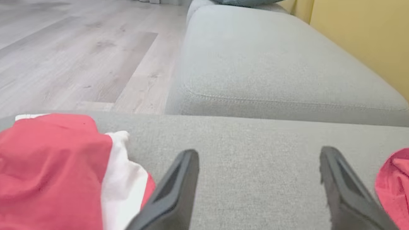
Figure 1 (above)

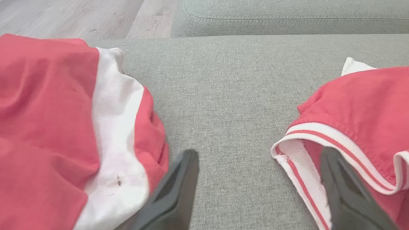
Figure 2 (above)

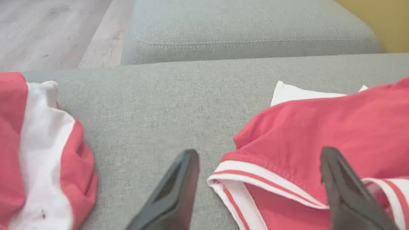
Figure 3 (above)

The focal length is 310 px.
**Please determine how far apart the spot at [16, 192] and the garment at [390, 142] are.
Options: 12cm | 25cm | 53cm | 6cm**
25cm

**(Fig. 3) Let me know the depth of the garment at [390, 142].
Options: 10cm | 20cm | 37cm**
20cm

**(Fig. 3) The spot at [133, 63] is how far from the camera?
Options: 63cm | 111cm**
63cm

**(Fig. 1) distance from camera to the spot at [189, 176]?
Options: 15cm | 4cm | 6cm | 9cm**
9cm

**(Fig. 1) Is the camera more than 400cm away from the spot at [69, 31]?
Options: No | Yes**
No

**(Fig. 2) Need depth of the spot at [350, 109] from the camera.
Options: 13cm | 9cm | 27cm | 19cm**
19cm

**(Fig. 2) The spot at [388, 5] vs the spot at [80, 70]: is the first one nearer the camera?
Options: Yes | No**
No

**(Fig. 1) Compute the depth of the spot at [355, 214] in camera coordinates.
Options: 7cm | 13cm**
7cm

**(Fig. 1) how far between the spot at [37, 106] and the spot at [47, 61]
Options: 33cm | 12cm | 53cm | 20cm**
53cm

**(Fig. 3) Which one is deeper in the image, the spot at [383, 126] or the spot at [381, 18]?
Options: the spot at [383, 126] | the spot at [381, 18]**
the spot at [381, 18]

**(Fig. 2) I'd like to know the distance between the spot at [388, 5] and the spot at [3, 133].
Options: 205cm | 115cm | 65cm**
65cm

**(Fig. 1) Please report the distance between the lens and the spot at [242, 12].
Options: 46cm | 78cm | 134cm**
134cm

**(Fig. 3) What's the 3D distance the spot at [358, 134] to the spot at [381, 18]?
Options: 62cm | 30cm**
62cm

